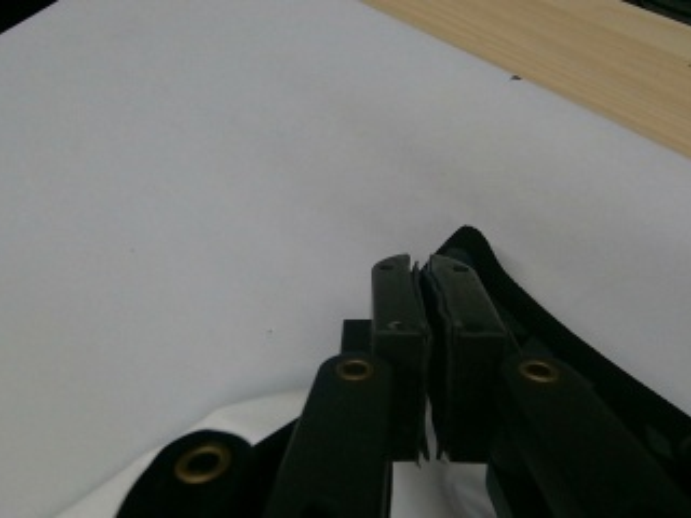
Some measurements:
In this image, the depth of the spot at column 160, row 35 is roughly 21.2 cm.
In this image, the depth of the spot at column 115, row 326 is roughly 14.2 cm.
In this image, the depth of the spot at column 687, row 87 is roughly 18.7 cm.
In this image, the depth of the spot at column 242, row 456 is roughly 5.8 cm.
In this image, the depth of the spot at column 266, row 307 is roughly 13.9 cm.
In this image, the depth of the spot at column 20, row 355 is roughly 14.2 cm.
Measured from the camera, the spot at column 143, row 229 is 15.9 cm away.
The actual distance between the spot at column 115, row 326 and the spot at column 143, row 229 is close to 3.4 cm.
